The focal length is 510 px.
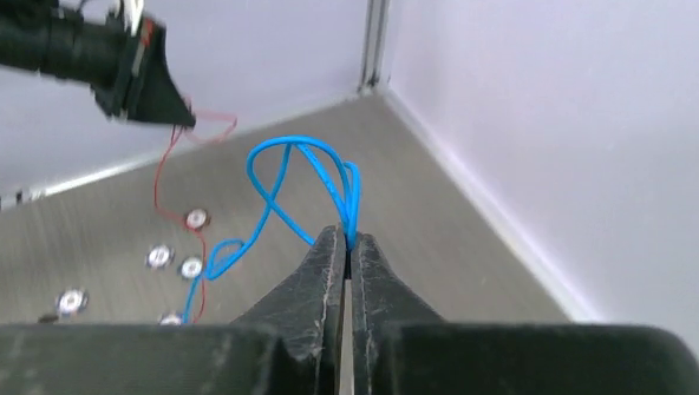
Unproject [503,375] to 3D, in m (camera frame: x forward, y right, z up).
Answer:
(0.033, 0.010, -0.011)

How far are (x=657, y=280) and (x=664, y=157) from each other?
15.3cm

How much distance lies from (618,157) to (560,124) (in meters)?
0.088

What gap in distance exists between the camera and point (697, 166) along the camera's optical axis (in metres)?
0.499

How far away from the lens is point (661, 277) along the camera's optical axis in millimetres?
582

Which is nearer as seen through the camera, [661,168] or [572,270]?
[661,168]

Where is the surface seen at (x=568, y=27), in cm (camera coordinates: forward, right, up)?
(57.8, 25.3, 19.7)

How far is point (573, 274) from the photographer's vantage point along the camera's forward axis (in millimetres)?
710

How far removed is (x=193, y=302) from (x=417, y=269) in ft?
1.023

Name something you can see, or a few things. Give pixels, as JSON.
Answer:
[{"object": "blue cable", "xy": [280, 164]}]

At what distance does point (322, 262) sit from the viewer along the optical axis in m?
0.115

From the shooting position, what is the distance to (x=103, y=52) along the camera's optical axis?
1.453 ft

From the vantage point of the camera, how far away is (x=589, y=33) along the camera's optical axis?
55.6cm

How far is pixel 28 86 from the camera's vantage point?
2.392 ft

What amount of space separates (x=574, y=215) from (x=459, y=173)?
0.735 feet

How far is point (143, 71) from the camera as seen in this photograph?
467mm

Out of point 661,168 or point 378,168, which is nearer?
point 661,168

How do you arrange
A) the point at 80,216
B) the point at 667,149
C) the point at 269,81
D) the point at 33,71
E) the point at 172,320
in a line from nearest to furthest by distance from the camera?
the point at 33,71 < the point at 667,149 < the point at 172,320 < the point at 80,216 < the point at 269,81
